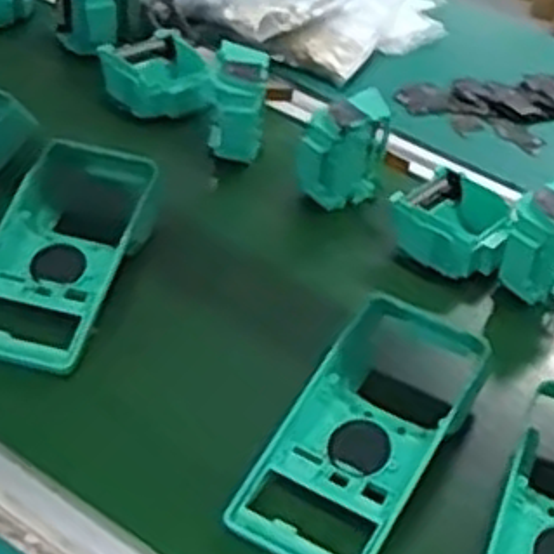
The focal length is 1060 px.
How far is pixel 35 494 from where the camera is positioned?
579 millimetres

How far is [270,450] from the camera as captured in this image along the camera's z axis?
1.905 ft

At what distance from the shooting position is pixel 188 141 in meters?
0.874

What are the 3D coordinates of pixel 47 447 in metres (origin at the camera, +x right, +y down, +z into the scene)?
(-0.156, 0.116, 0.742)

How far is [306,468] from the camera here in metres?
0.580

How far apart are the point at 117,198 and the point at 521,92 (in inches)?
15.79

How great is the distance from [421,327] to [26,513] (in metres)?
0.264

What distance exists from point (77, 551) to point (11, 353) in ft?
0.520

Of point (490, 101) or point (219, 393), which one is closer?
point (219, 393)

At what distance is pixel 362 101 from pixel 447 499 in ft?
1.053

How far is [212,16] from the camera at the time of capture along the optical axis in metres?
1.011

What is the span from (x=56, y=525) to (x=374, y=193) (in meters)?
0.373

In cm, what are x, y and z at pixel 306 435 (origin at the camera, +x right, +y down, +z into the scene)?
(1.7, 8.9, 59.7)

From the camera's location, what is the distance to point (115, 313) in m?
0.750

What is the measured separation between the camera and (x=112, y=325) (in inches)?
29.50

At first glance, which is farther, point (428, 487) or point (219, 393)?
point (219, 393)

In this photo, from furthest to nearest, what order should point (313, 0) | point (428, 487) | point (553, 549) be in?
point (313, 0) > point (428, 487) > point (553, 549)

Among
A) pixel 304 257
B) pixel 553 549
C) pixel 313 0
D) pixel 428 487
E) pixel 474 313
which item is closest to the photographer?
pixel 553 549

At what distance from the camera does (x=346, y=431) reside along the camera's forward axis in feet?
1.972

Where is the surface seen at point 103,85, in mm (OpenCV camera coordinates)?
(-152, -168, 947)

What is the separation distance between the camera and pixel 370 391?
2.177 ft

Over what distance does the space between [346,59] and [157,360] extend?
36.9cm

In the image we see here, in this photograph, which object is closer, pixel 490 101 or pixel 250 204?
pixel 250 204
